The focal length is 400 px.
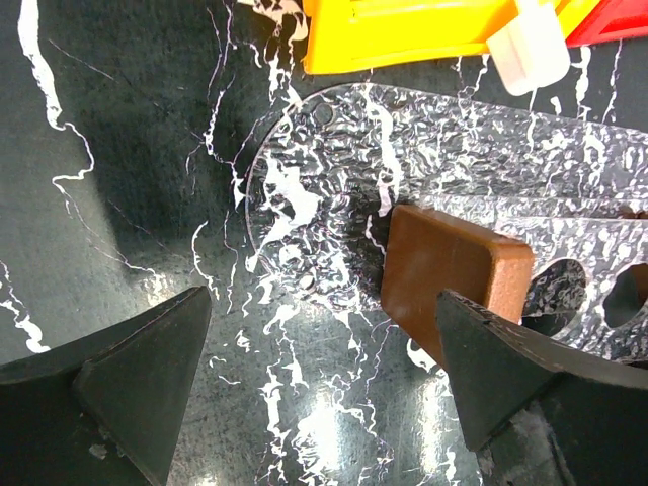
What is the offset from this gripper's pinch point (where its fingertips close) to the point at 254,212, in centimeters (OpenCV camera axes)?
(-3.2, -3.6, 3.9)

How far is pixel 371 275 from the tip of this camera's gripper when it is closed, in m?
0.076

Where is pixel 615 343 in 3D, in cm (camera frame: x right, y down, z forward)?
(18.5, 6.2, 25.0)

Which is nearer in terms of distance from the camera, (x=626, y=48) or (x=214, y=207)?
(x=214, y=207)

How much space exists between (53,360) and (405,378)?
214 mm

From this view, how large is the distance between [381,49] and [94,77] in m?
0.111

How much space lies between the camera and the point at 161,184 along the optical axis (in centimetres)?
17.1

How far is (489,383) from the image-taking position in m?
0.101

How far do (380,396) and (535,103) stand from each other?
197 mm

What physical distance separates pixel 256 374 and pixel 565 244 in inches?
7.86

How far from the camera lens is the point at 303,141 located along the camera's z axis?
7.29 inches

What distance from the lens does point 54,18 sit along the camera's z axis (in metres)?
0.142

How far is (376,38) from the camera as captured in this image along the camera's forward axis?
0.469 ft

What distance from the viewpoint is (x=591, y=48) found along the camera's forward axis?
0.723ft

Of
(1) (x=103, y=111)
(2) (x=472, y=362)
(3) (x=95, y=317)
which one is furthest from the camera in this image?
(3) (x=95, y=317)

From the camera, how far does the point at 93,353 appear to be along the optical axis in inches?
3.22

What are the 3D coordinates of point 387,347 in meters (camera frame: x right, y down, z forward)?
(0.038, 0.062, 0.240)

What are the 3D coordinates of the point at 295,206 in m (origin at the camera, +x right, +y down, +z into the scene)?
(-0.015, -0.020, 0.194)

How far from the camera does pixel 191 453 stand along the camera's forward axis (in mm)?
219

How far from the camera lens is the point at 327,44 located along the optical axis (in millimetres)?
136

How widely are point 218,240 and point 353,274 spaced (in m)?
0.075

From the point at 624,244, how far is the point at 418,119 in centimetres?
15.5

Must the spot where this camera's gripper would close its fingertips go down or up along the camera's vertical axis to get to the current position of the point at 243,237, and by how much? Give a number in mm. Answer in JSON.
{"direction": "up", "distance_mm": 24}

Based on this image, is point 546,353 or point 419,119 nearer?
point 546,353

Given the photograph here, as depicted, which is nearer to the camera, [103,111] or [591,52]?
[103,111]

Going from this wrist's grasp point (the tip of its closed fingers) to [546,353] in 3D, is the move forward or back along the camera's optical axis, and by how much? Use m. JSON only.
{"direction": "back", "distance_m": 0.065}

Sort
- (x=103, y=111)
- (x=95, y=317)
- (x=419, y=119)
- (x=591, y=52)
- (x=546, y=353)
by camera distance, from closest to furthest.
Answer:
(x=546, y=353), (x=103, y=111), (x=95, y=317), (x=419, y=119), (x=591, y=52)
